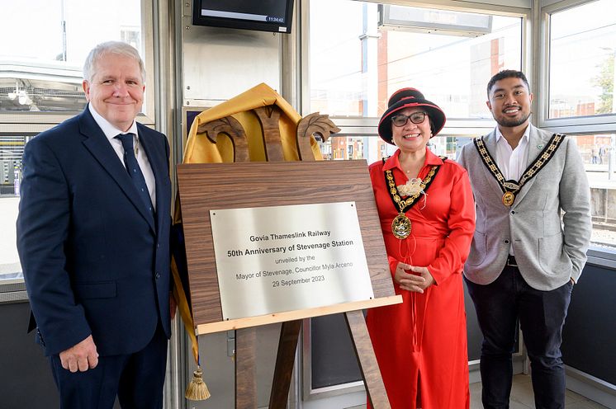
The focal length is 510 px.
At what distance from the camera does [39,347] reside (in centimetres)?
222

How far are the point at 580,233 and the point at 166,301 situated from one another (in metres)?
1.75

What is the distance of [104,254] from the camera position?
1517mm

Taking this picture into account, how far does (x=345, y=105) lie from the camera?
2.79 metres

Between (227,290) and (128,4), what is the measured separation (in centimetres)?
153

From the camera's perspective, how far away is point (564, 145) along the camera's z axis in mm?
2223

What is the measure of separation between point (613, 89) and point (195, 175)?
2413mm

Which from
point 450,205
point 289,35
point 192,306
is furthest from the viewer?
point 289,35

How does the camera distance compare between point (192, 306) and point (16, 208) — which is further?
point (16, 208)

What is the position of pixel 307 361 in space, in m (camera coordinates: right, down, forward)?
(0.00, 0.84, 2.71)

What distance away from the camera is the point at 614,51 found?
9.12 feet

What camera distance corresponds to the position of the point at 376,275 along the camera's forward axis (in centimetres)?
175

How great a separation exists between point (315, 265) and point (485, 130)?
192 cm

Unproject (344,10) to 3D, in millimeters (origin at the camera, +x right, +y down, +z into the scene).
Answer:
(198, -1046, 2732)

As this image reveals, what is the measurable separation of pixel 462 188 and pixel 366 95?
1041 millimetres

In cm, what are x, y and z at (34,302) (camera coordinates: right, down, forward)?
(-78, 28, 145)

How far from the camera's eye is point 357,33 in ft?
9.17

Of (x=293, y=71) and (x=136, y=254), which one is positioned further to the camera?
(x=293, y=71)

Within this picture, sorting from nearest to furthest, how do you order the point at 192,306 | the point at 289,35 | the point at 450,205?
the point at 192,306, the point at 450,205, the point at 289,35

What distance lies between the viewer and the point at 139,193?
1.59 metres

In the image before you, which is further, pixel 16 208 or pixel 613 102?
pixel 613 102

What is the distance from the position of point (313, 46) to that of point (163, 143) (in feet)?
3.84

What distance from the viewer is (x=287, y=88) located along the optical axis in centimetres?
259
